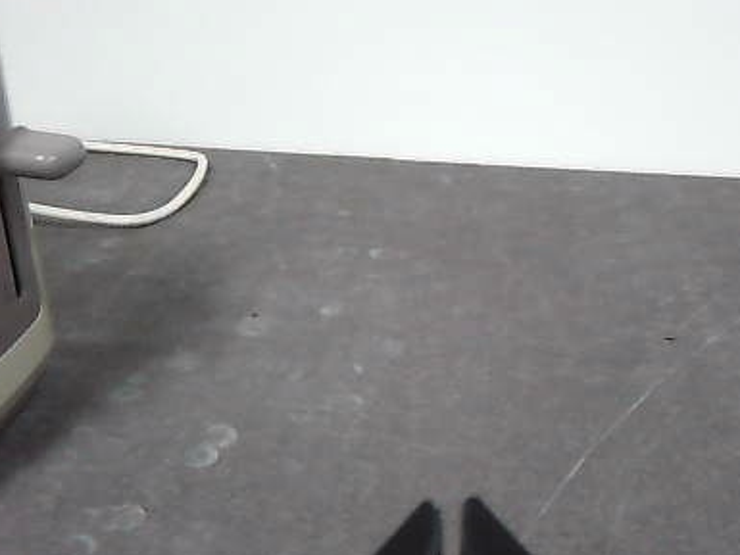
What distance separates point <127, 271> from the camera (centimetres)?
Approx. 52.2 centimetres.

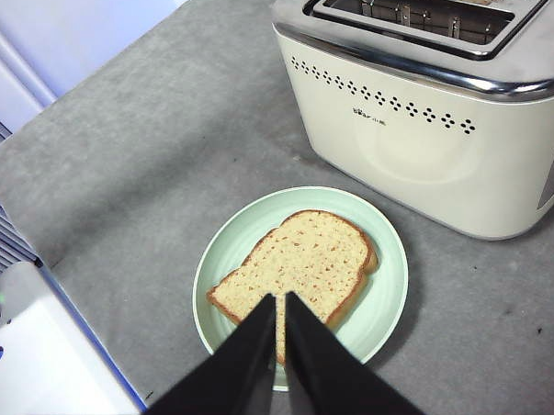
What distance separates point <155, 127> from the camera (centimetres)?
Approx. 60.8 centimetres.

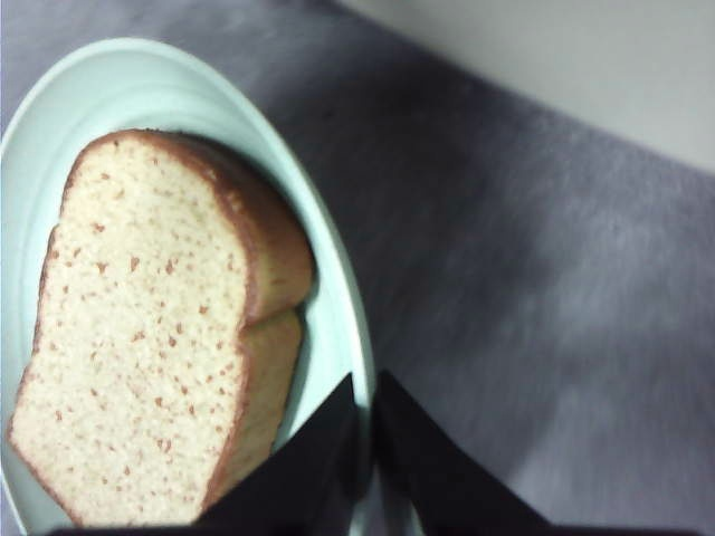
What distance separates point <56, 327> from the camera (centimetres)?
Approx. 16.4 centimetres.

